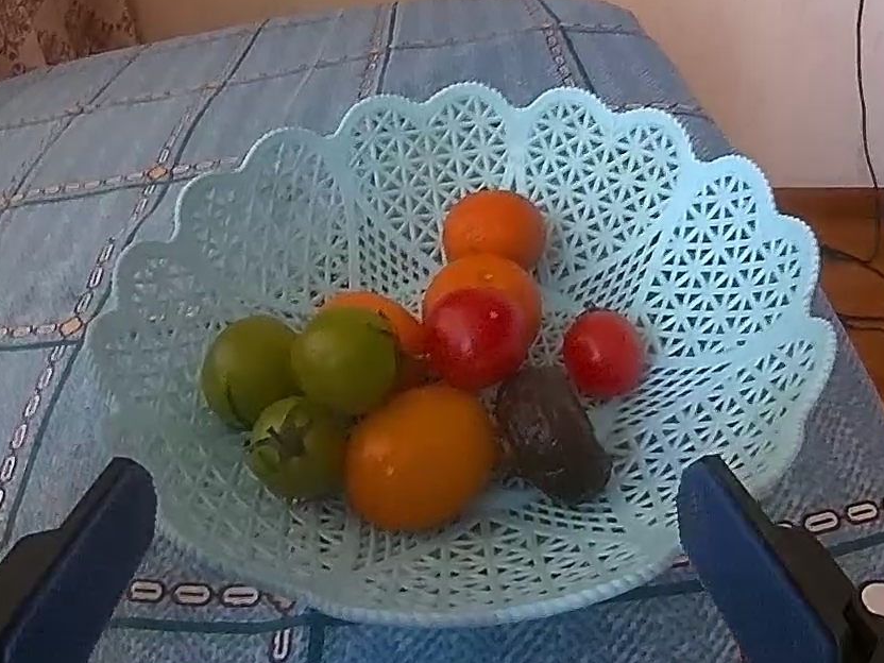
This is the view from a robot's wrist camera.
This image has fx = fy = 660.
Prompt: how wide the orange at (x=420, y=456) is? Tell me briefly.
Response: The orange at (x=420, y=456) has a width of 43 millimeters.

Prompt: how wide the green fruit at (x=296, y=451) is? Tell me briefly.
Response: The green fruit at (x=296, y=451) has a width of 25 millimeters.

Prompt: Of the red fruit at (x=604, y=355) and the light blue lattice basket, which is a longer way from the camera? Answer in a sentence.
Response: Between the red fruit at (x=604, y=355) and the light blue lattice basket, the one lying at greater depth is the light blue lattice basket.

